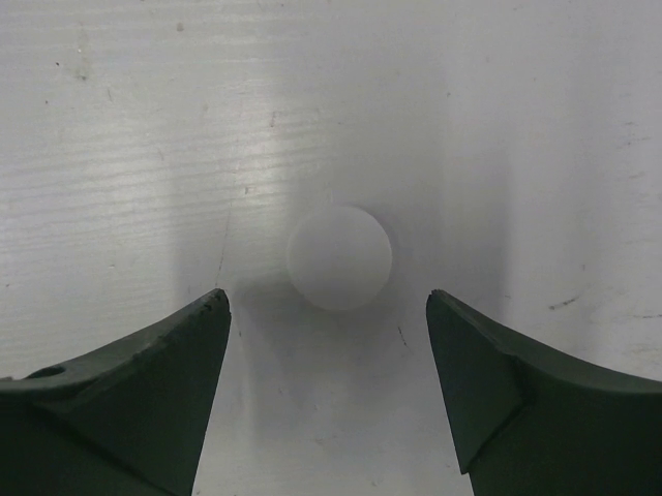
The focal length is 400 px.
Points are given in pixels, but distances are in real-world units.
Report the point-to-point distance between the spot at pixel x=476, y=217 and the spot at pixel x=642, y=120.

2.9 inches

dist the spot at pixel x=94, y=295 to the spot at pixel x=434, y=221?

5.4 inches

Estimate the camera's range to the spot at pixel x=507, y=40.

5.9 inches

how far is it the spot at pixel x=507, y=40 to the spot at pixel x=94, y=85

6.0 inches

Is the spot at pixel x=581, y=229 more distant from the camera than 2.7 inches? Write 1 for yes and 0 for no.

1

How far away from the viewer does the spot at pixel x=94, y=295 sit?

6.2 inches

